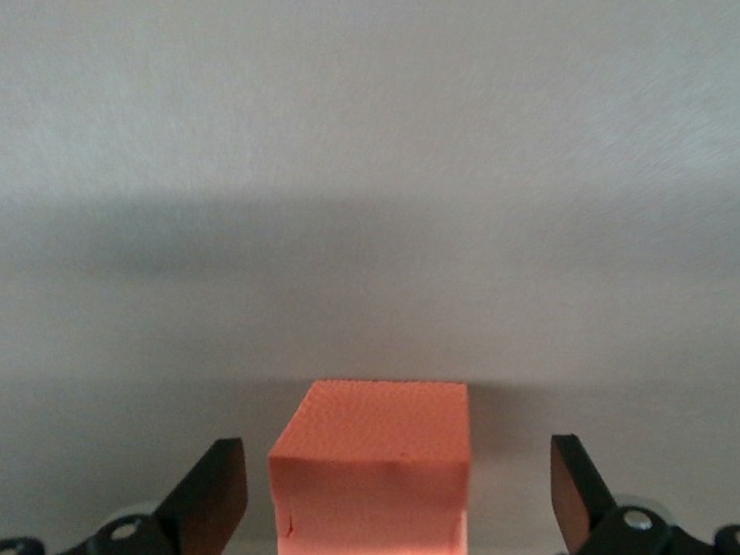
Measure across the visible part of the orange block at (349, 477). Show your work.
Physical size ≈ 5.2 cm
Endpoints: (270, 477), (468, 477)
Apparent size = 468 - 270 = 198 px
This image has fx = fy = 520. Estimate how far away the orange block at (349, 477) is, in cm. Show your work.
Distance = focal length * physical size / apparent size = 520 * 5.2 / 198 = 13.7 cm
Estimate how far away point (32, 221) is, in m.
0.180
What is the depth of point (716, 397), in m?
0.188
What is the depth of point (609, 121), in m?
0.175
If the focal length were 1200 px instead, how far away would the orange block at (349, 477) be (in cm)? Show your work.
Distance = focal length * physical size / apparent size = 1200 * 5.2 / 198 = 31.5 cm
